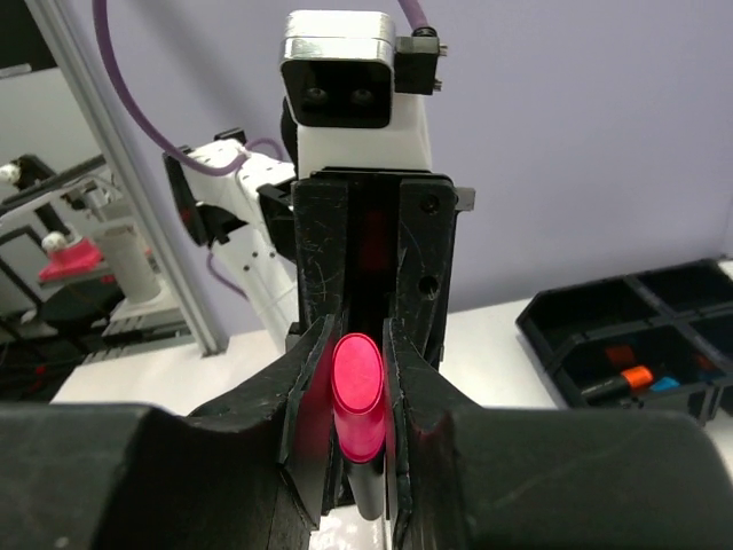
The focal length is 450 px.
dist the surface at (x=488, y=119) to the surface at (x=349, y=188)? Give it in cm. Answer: about 59.5 cm
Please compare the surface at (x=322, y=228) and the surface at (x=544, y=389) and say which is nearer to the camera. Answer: the surface at (x=322, y=228)
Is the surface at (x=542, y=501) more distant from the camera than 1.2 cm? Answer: yes
